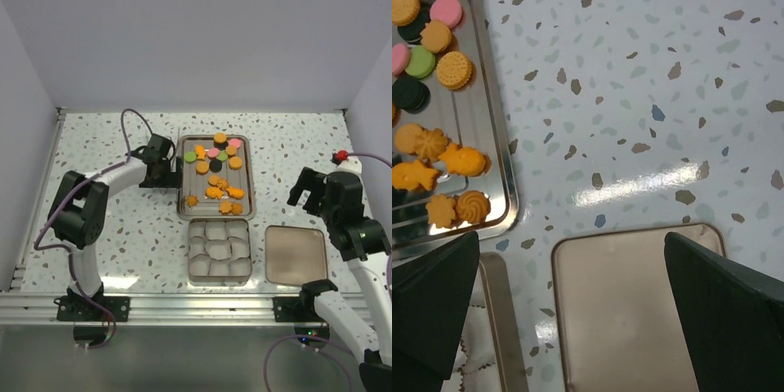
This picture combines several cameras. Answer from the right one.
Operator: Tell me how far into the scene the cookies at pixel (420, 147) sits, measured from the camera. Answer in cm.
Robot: I'd say 39.5 centimetres.
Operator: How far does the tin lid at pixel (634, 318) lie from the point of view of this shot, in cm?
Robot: 34.6 centimetres.
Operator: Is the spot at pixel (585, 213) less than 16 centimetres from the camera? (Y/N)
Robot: N.
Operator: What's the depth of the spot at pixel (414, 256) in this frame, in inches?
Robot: It's roughly 15.7 inches from the lens.
